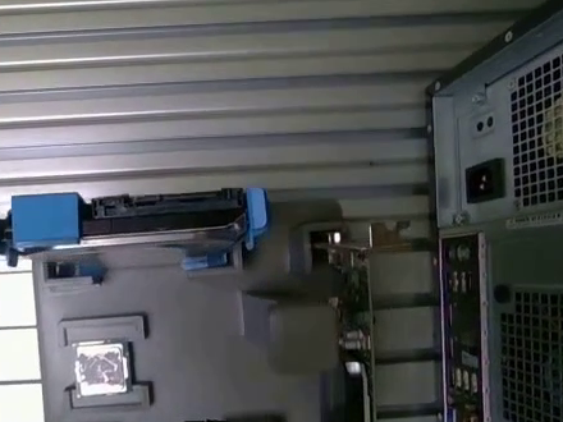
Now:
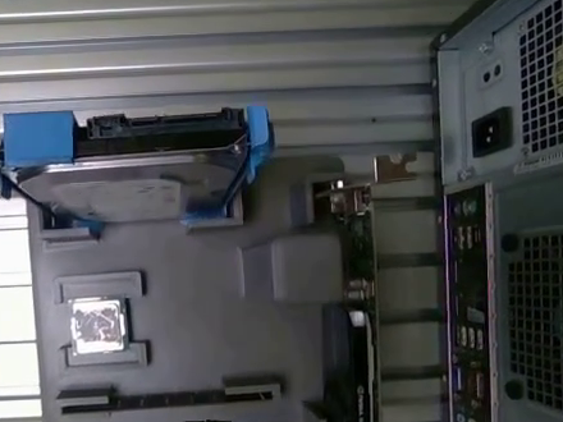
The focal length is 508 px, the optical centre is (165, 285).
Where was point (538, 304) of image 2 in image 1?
[528, 358]
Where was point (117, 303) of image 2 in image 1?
[120, 347]
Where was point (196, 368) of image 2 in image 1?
[197, 408]
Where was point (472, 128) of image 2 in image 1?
[466, 175]
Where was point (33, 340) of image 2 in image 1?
[39, 380]
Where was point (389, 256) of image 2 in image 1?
[385, 296]
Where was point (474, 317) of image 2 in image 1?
[468, 362]
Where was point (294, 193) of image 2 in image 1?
[293, 239]
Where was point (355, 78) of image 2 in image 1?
[352, 123]
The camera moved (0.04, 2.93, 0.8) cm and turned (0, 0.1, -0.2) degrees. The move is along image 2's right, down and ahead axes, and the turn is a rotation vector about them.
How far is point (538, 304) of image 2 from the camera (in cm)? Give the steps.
Same point in image 1: (528, 358)
Lens distortion: small
Without the rotation = (528, 358) rotated by (0, -0.1, 0.2) degrees = (526, 359)
Parallax in y = 359 - 304 = 55 px
Pixels from centre = 359 - 285 = 74 px
Depth = (focal length * move down - pixels from centre * move ahead) / parallax = (508 * 2.93 - 74 * 0.8) / 55 = (1488.44 - 59.2) / 55 = 1429.24 / 55 = 26.0 cm
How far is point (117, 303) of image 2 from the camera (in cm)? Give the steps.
Same point in image 1: (120, 347)
Lens distortion: small
Without the rotation = (120, 347) rotated by (0, -0.1, 0.2) degrees = (119, 347)
Parallax in y = 347 - 303 = 44 px
Pixels from centre = 347 - 285 = 62 px
Depth = (focal length * move down - pixels from centre * move ahead) / parallax = (508 * 2.93 - 62 * 0.8) / 44 = (1488.44 - 49.6) / 44 = 1438.84 / 44 = 32.7 cm
